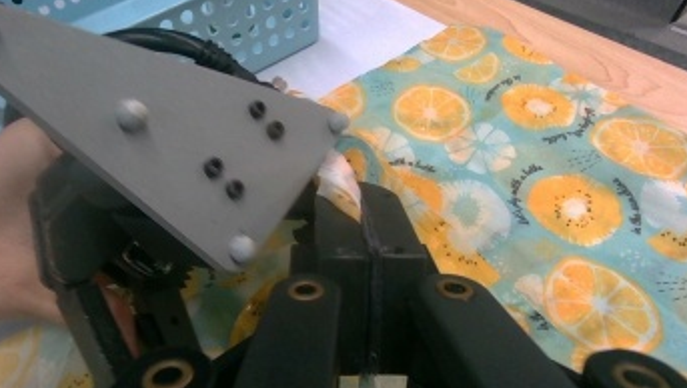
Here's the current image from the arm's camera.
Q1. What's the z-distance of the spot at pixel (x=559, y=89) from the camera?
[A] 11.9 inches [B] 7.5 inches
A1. [A]

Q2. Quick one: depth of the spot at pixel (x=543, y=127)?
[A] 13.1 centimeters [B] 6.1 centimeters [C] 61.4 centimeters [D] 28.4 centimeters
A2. [D]

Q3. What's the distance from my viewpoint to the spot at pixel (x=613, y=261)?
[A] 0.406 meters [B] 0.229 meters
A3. [B]

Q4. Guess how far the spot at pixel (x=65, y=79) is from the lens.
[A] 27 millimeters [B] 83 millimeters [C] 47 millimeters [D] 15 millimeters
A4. [B]

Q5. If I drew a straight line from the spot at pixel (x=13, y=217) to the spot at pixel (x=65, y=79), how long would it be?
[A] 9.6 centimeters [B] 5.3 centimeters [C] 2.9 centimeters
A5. [A]

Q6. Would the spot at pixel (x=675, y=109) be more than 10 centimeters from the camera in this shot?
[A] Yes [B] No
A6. [A]

